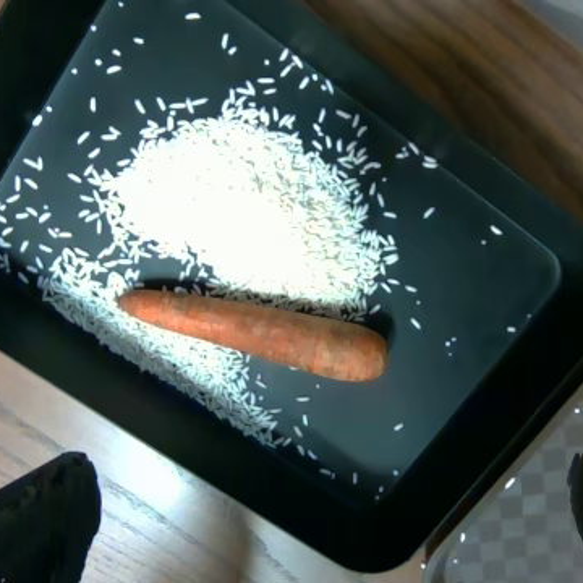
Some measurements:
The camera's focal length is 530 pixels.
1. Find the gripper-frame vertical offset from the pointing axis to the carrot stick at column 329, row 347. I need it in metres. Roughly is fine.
Down by 0.06 metres.
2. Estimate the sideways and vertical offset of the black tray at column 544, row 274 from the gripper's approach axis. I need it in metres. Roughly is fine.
Right by 0.10 metres, then down by 0.03 metres.
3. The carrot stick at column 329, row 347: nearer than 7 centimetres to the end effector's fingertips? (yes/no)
No.
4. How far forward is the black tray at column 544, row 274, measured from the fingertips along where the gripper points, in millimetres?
~165 millimetres.
